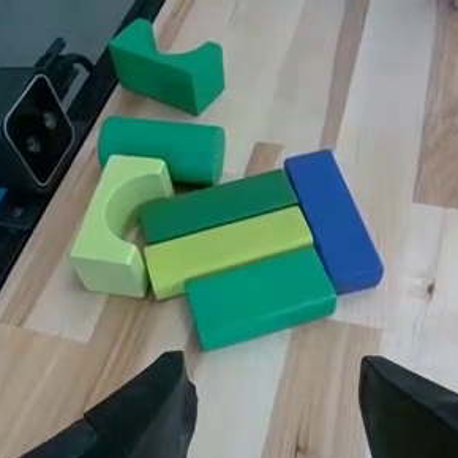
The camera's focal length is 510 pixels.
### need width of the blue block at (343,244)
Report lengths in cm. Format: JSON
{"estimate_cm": 2.4}

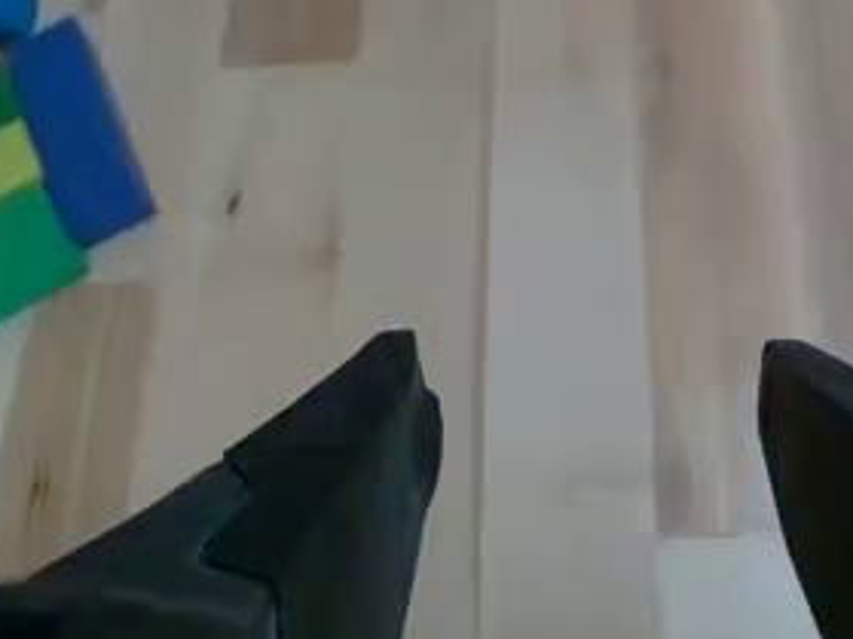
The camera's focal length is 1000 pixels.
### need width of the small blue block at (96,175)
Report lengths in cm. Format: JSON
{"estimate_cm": 2.5}

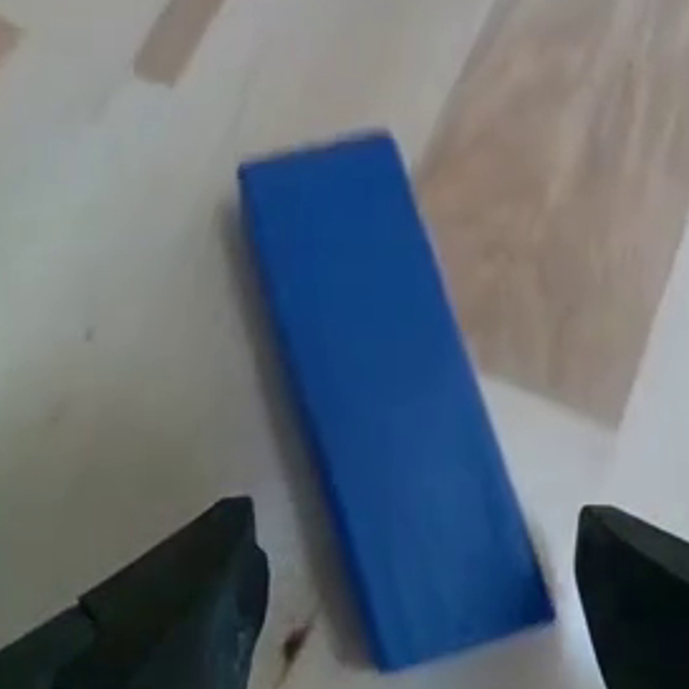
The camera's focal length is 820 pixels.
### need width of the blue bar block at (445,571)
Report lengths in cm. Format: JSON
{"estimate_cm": 2.4}

